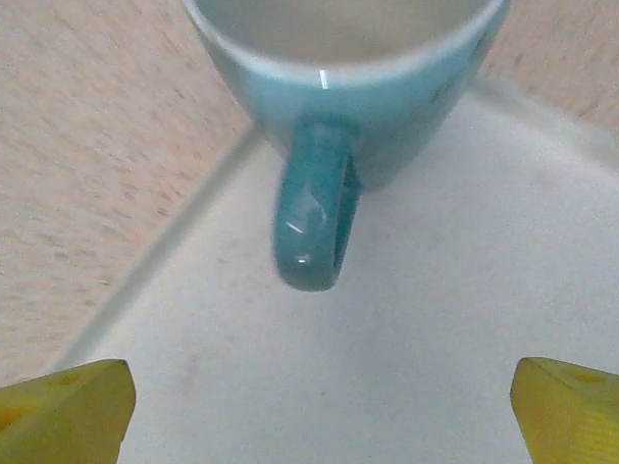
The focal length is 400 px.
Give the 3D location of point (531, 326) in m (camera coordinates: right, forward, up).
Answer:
(0.090, 0.160, -0.039)

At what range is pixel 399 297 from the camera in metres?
0.17

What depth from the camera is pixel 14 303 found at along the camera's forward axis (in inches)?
7.49

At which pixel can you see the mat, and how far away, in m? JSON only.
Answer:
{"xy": [417, 330], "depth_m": 0.164}

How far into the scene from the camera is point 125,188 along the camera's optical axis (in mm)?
200

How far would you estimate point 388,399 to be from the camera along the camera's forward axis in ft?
0.52

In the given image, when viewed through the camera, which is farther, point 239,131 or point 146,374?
point 239,131

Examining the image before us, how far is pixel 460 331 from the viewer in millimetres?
162

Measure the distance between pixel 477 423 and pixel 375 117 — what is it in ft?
0.42

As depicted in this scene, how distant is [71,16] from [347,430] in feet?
0.88

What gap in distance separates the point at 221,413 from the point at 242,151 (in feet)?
0.39

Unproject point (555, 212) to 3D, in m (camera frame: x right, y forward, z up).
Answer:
(0.107, 0.170, 0.008)

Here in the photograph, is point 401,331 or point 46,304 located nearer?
point 401,331

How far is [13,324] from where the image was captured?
0.19 m

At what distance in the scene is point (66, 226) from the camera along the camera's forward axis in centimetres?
19.8

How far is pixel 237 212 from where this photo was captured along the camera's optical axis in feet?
0.61

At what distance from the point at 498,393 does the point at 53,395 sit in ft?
0.49

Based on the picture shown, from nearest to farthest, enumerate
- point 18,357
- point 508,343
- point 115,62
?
point 508,343 < point 18,357 < point 115,62
